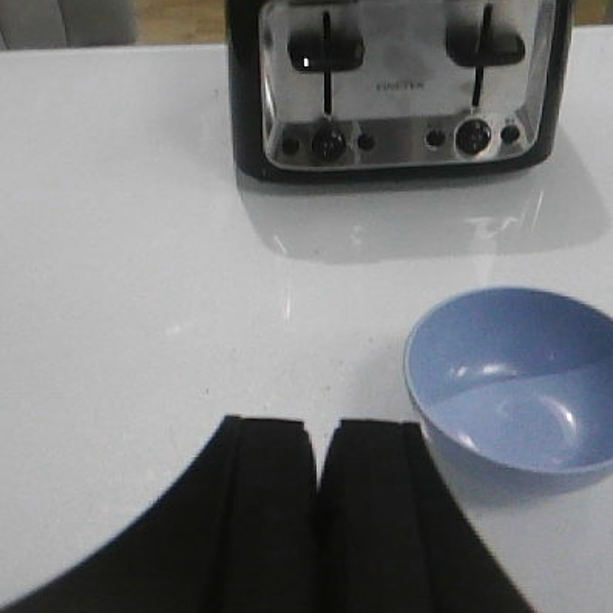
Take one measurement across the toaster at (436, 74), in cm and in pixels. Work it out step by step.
Physical size ~ 25.0 cm
Edge pixels: (229, 74), (562, 74)
Size in pixels = 562 - 229 = 333 px
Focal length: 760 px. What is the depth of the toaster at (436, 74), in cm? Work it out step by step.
Depth = focal length * physical size / size in pixels = 760 * 25.0 / 333 = 57.1 cm
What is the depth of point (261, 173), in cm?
61.1
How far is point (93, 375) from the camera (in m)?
0.477
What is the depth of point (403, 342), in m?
0.494
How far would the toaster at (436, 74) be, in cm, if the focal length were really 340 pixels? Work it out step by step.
Depth = focal length * physical size / size in pixels = 340 * 25.0 / 333 = 25.5 cm
